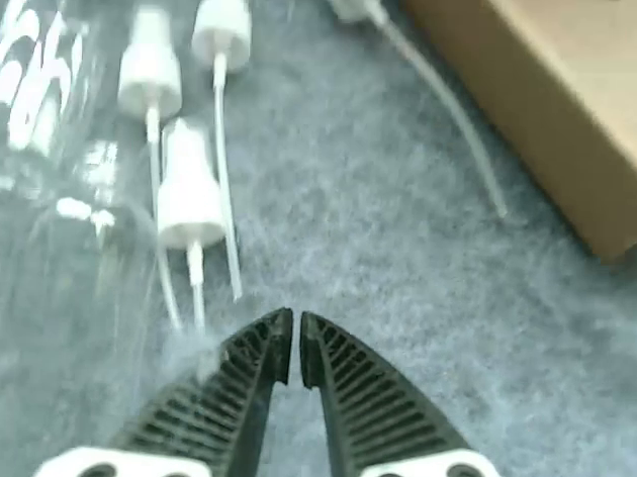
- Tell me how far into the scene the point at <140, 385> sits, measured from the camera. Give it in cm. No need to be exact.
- 16 centimeters
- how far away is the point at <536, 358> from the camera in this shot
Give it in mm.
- 151 millimeters
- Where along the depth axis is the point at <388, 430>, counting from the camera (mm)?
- 86 millimeters
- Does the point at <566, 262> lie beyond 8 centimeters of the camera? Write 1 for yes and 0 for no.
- 1
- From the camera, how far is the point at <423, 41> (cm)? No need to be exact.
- 19 centimeters
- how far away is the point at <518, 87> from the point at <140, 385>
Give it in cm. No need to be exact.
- 16 centimeters
